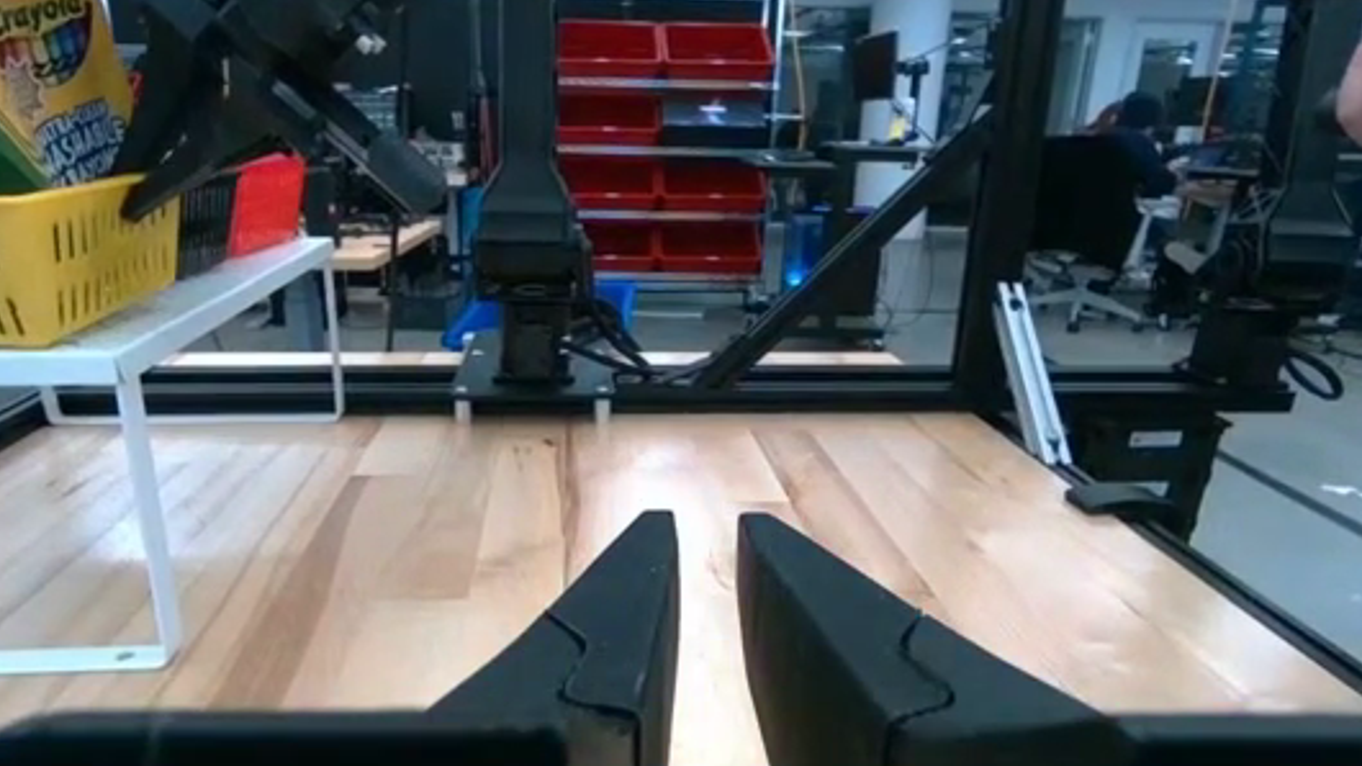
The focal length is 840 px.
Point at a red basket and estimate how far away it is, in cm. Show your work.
Location: (715, 52)
Opposite edges: (666, 52), (772, 52)
Size in pixels = 772 − 666 = 106 px
True size ≈ 45.5 cm
Distance from the camera = focal length × true size / size in pixels = 840 × 45.5 / 106 = 360.6 cm
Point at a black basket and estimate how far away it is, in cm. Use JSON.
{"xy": [212, 214], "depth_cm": 45.4}
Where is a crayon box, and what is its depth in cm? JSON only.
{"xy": [6, 42], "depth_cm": 29.1}
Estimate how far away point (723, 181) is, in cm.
367.0
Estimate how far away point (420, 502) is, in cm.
50.6
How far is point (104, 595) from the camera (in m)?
0.399
